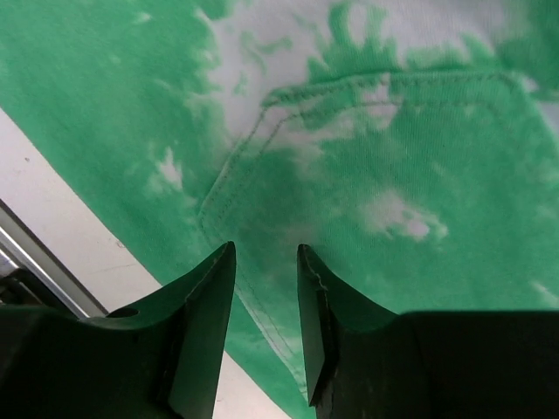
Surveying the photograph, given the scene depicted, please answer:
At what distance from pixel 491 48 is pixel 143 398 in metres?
0.122

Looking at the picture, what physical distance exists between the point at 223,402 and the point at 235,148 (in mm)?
212

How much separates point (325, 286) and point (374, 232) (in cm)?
4.8

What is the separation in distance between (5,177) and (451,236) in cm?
23.3

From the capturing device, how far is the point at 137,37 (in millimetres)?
128

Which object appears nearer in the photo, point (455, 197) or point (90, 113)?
point (455, 197)

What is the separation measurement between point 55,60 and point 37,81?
0.016 meters

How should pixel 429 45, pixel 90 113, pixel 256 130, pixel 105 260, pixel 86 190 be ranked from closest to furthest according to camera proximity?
pixel 429 45
pixel 256 130
pixel 90 113
pixel 86 190
pixel 105 260

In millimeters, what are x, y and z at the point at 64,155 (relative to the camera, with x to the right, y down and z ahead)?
(-106, -29, 167)

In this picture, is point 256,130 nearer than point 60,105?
Yes

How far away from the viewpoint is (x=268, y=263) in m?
0.158

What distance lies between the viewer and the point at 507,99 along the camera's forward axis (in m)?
0.100

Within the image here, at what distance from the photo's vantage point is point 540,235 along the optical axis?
111 millimetres

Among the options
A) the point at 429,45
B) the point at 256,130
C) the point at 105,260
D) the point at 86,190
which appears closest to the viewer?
the point at 429,45

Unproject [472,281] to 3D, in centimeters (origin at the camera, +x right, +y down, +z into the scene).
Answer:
(7.3, 2.5, 12.8)

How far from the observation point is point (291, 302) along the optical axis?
16.5 centimetres

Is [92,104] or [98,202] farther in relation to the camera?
[98,202]

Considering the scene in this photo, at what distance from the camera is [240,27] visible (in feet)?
0.383

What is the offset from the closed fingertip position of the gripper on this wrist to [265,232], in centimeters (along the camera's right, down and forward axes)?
(0.0, -0.9, 0.1)

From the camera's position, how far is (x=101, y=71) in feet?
0.457

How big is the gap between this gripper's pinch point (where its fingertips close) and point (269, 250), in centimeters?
0.5

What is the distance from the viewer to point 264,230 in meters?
0.150

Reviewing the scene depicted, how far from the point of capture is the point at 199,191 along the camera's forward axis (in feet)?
0.495

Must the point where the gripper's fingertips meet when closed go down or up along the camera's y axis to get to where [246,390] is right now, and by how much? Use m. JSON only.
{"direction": "down", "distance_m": 0.110}

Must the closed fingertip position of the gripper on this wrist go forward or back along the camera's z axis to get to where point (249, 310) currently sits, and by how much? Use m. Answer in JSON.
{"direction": "forward", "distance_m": 0.027}

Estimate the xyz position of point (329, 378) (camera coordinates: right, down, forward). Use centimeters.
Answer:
(1.0, 3.1, 6.5)

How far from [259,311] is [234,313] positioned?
1.5 cm
